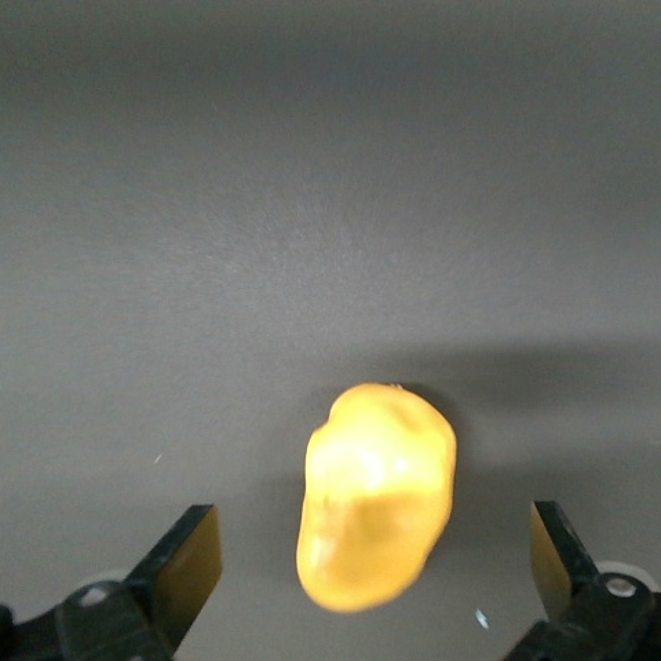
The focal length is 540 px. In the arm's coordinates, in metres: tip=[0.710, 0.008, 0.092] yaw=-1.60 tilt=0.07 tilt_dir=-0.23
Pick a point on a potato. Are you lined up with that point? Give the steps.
Potato: pixel (375, 495)
Where the gripper would land: (381, 501)
Gap right in the image: about -0.003 m
Gap up in the image: about 0.003 m
Image right, in the arm's axes = (cos(yaw), sin(yaw)) = (cos(-1.60), sin(-1.60)) = (-0.029, -1.000)
Image up, in the arm's axes = (-sin(yaw), cos(yaw)) = (1.000, -0.029)
Move = gap right * image right + gap up * image up = -0.003 * (-0.029, -1.000) + 0.003 * (1.000, -0.029) = (0.003, 0.003) m
Target = tip + move = (0.710, 0.008) + (0.003, 0.003) = (0.713, 0.011) m
Length of the move = sqrt(0.003^2 + 0.003^2) = 0.004 m
Lined up (within 0.02 m)? 0.004 < 0.02, so yes
